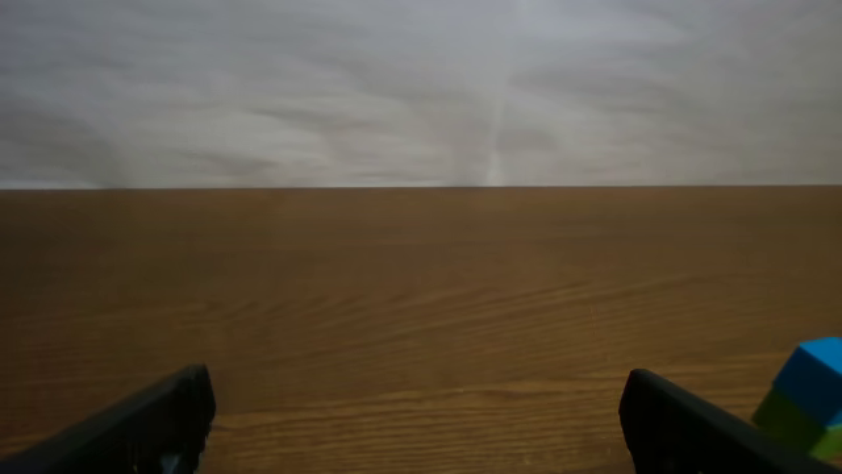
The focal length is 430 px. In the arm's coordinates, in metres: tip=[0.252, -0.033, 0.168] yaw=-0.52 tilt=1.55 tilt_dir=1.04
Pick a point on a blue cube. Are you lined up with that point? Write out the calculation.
Blue cube: pixel (813, 377)
Going straight down, the gripper lands: below the image
Gap right in the image ≈ 0.201 m
Gap up in the image ≈ 0.098 m
Image right, in the arm's axes = (cos(yaw), sin(yaw)) = (cos(-0.52), sin(-0.52)) = (0.868, -0.497)
Image up, in the arm's axes = (-sin(yaw), cos(yaw)) = (0.497, 0.868)
Move = gap right · image right + gap up · image up = 0.201 · (0.868, -0.497) + 0.098 · (0.497, 0.868) = (0.223, -0.015) m
Target = tip + move = (0.252, -0.033) + (0.223, -0.015) = (0.475, -0.048) m
Distance to move = √(0.223² + (-0.015)²) = 0.224 m
Lined up (within 0.02 m)? 0.224 ≥ 0.02, so no
